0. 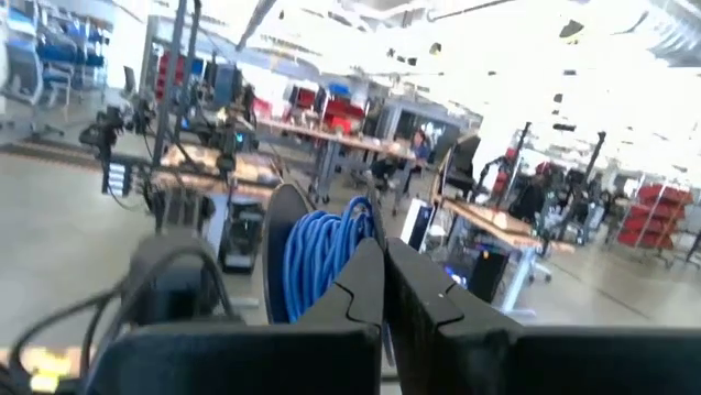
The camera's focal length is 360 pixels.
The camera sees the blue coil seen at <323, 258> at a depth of 0.4 ft.
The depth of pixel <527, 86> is 15.6 ft.
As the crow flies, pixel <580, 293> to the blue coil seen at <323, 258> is 16.1 ft.
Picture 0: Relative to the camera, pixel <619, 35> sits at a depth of 11.0 ft.
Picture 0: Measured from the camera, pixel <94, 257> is 8.6 ft away.
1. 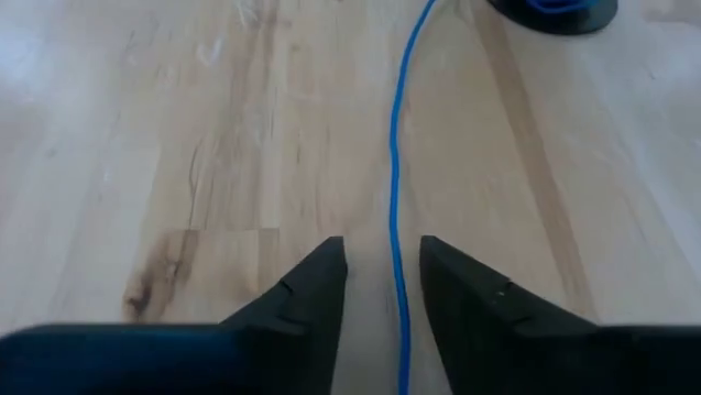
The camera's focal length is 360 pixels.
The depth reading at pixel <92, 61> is 0.5 ft.
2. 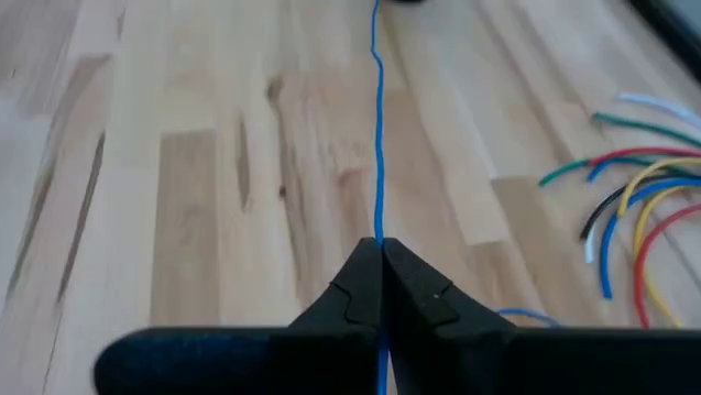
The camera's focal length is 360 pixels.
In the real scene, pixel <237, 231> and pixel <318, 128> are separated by 0.4 ft, point to point.
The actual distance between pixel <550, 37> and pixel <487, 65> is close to 0.3 ft.
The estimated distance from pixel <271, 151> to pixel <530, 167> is 0.7 ft.
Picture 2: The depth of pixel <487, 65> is 1.2 ft.
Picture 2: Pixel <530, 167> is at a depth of 1.0 ft.
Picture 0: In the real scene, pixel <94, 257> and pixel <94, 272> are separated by 0.8 ft, point to point.
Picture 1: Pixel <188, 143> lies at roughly 0.4 ft from the camera.
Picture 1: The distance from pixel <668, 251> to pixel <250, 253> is 0.4 ft.
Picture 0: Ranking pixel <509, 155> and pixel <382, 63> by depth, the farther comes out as pixel <382, 63>.
